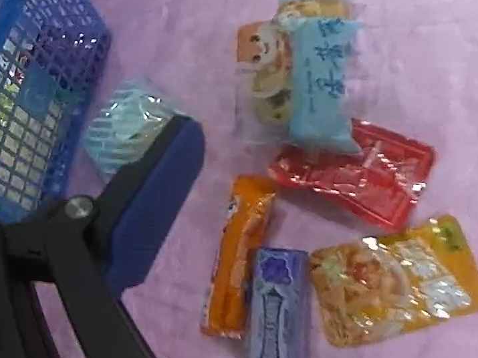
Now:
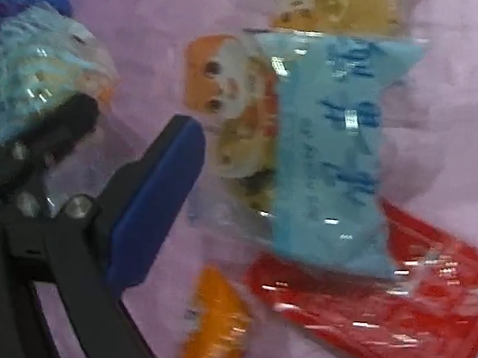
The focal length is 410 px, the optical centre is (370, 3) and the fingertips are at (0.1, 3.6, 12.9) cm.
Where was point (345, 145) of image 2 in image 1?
[328, 67]
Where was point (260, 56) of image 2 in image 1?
[281, 29]
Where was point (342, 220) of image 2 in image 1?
[328, 110]
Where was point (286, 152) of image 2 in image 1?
[296, 78]
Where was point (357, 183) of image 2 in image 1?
[335, 86]
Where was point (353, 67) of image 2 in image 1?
[330, 28]
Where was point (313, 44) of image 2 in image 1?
[309, 20]
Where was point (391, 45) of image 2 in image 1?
[348, 21]
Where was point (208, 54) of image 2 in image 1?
[251, 31]
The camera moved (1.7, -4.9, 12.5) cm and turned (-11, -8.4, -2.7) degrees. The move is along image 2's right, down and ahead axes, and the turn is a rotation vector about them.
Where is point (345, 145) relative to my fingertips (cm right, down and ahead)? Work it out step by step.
In image 1: (328, 67)
Lens distortion: small
Without the rotation = (328, 67) rotated by (11, 8.4, 2.7) degrees = (387, -13)
Shift in y = -13 − 145 = -158 px
Pixels from centre = -13 − 3 = -16 px
Depth = (focal length × move down − pixels from centre × move ahead) ÷ shift = (410 × (-4.9) − (-16) × 12.5) ÷ (-158) = (-2009 − (-200)) ÷ (-158) = -1809 ÷ (-158) = 11.4 cm
Right of the camera ≈ -0.7 cm
Down from the camera ≈ 4.2 cm
From the fingertips = (right, down, depth) − fingertips = (-0.7, 4.2, 11.4) − (0.1, 3.6, 12.9) = (-0.8, 0.6, -1.5) cm
Is that point where the fingertips would close? yes
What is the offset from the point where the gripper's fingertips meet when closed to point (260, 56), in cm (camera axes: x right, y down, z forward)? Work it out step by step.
In image 1: (281, 29)
Lens distortion: small
Without the rotation = (281, 29) rotated by (11, 8.4, 2.7) degrees = (343, -53)
Shift in y = -53 − 56 = -109 px
Pixels from centre = -53 − 3 = -56 px
Depth = (focal length × move down − pixels from centre × move ahead) ÷ shift = (410 × (-4.9) − (-56) × 12.5) ÷ (-109) = (-2009 − (-700)) ÷ (-109) = -1309 ÷ (-109) = 12.0 cm
Right of the camera = (x − centre x) × depth ÷ focal length = (260 − 370) × 12.0 ÷ 410 = -3.2 cm
Down from the camera = (y − centre y) × depth ÷ focal length = (56 − 3) × 12.0 ÷ 410 = 1.6 cm
From the fingertips = (right, down, depth) − fingertips = (-3.2, 1.6, 12.0) − (0.1, 3.6, 12.9) = (-3.3, -2.0, -0.9) cm
Is that point where the fingertips would close? no
